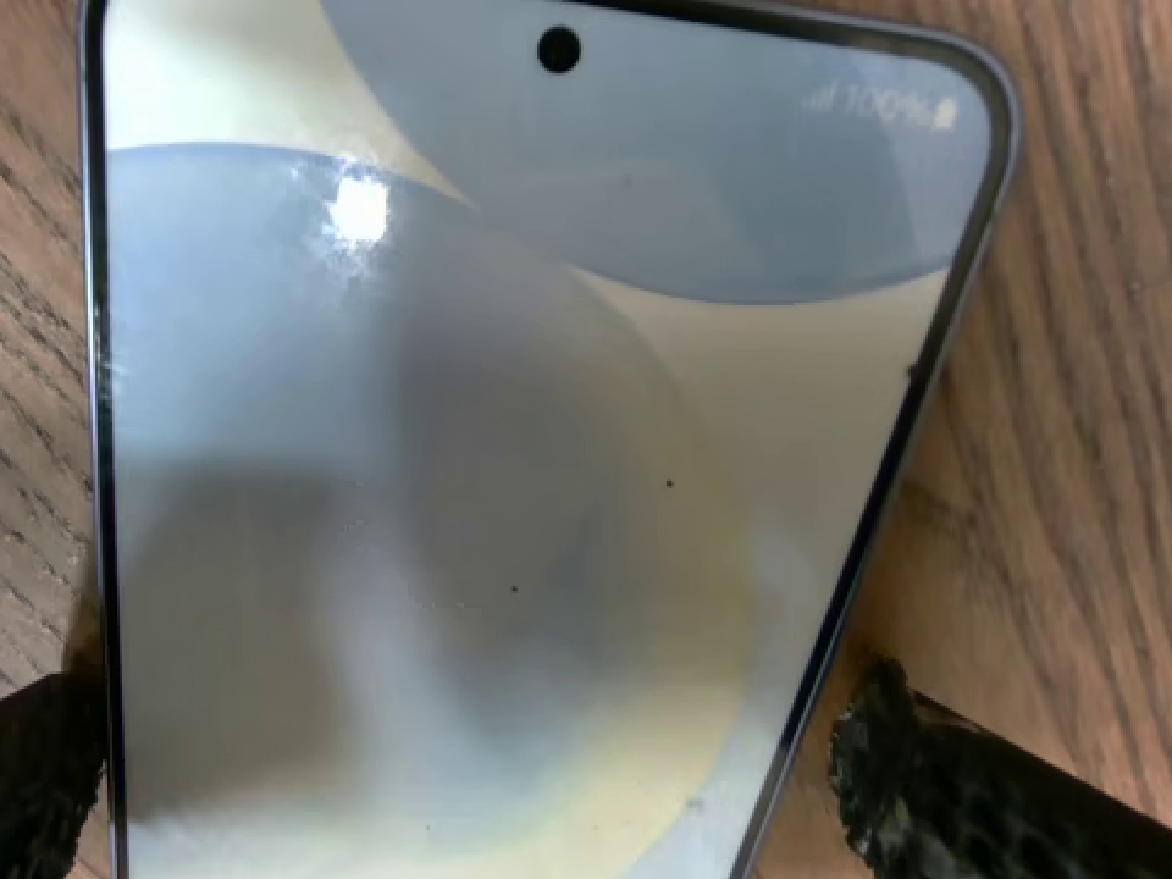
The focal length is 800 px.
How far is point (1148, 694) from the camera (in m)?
0.096
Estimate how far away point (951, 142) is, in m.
0.072
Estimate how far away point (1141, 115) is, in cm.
7.3
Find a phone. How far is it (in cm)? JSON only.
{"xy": [533, 252], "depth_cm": 7.6}
